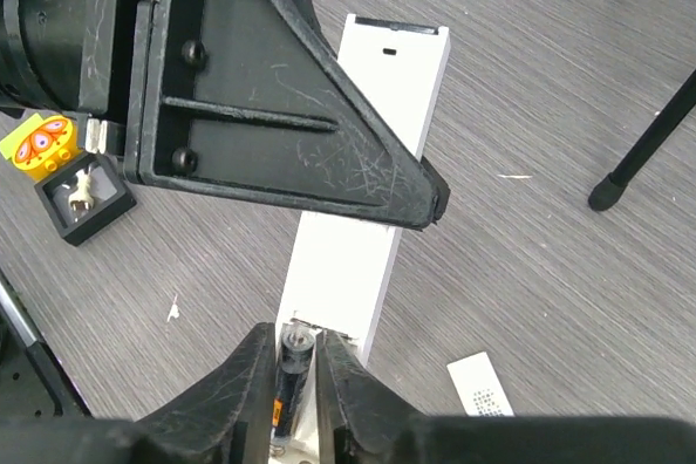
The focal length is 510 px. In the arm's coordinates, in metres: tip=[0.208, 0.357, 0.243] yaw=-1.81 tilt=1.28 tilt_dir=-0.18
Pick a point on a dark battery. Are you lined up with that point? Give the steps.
Dark battery: pixel (291, 381)
Where the gripper would land if lowered vertically: (294, 341)
Offset right in the picture: about -0.002 m
Offset up in the picture: about -0.011 m
Picture right, in the arm's axes = (cos(yaw), sin(yaw)) = (cos(-1.81), sin(-1.81)) = (-0.237, -0.972)
Picture up, in the arm's axes = (-sin(yaw), cos(yaw)) = (0.972, -0.237)
Move = offset right * picture right + offset up * picture up = -0.002 * (-0.237, -0.972) + (-0.011) * (0.972, -0.237) = (-0.010, 0.005) m
Target = tip + move = (0.208, 0.357) + (-0.010, 0.005) = (0.198, 0.362) m
Distance to move = sqrt((-0.010)^2 + 0.005^2) = 0.011 m
Lined up (within 0.02 m)? 0.011 < 0.02, so yes
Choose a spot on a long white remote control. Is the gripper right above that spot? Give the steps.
Long white remote control: pixel (355, 245)
Where the gripper would land if lowered vertically: (294, 341)
Offset right in the picture: about 0.019 m
Offset up in the picture: about 0.027 m
Picture right, in the arm's axes = (cos(yaw), sin(yaw)) = (cos(-1.81), sin(-1.81)) = (-0.237, -0.972)
Picture up, in the arm's axes = (-sin(yaw), cos(yaw)) = (0.972, -0.237)
Move = offset right * picture right + offset up * picture up = 0.019 * (-0.237, -0.972) + 0.027 * (0.972, -0.237) = (0.022, -0.025) m
Target = tip + move = (0.208, 0.357) + (0.022, -0.025) = (0.230, 0.332) m
Distance to move = sqrt(0.022^2 + (-0.025)^2) = 0.033 m
Lined up (within 0.02 m)? 0.033 >= 0.02, so no
